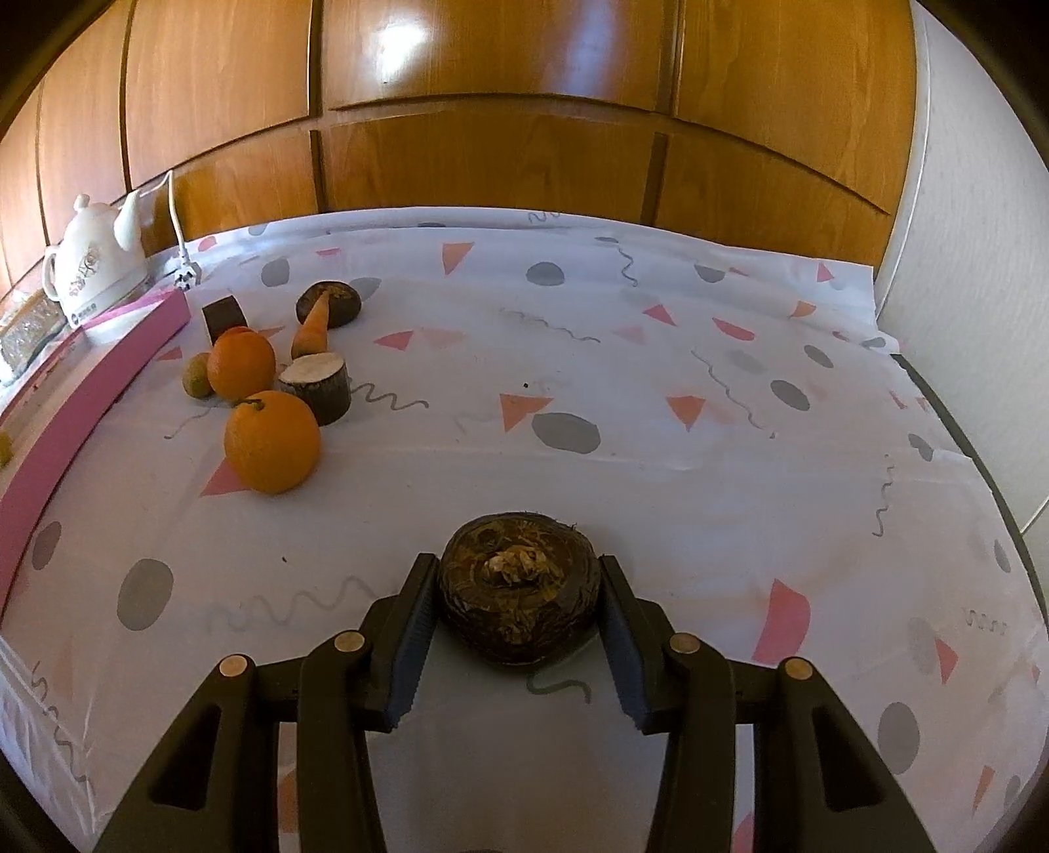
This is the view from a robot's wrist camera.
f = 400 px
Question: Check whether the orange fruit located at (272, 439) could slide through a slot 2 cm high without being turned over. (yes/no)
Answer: no

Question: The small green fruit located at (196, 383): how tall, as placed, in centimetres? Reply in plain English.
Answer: The small green fruit located at (196, 383) stands 2.2 cm high.

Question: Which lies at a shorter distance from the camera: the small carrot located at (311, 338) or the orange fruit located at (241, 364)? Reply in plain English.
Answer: Looking at the small carrot located at (311, 338) and the orange fruit located at (241, 364), the camera sits closer to the orange fruit.

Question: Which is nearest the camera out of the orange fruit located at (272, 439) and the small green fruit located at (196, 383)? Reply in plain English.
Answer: When the orange fruit located at (272, 439) and the small green fruit located at (196, 383) are compared by distance to the camera, the closer is the orange fruit.

